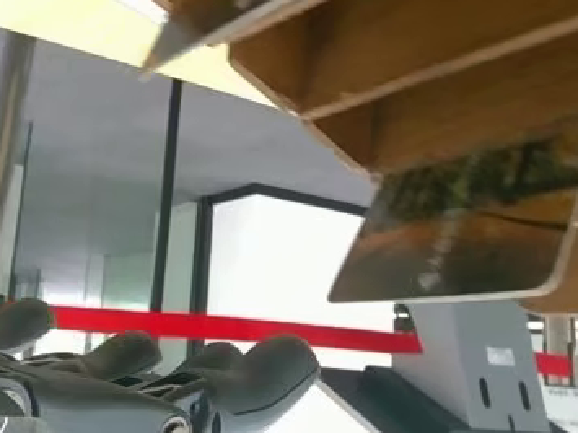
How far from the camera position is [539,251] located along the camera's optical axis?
0.138m

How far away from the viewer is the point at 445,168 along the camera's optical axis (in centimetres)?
17.4

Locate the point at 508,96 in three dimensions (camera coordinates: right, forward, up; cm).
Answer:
(4.6, 16.4, 2.6)

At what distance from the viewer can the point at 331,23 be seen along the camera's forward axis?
173 mm

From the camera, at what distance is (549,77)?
0.516 ft

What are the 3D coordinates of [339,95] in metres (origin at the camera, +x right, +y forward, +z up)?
(0.011, 0.165, 0.028)

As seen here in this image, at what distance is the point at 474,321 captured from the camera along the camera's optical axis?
1363 millimetres

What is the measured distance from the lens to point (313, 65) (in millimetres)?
174

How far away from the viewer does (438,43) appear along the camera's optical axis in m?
0.147

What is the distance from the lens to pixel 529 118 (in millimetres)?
159

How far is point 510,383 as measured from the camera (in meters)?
1.370

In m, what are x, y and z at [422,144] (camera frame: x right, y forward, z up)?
(0.031, 0.179, 0.018)
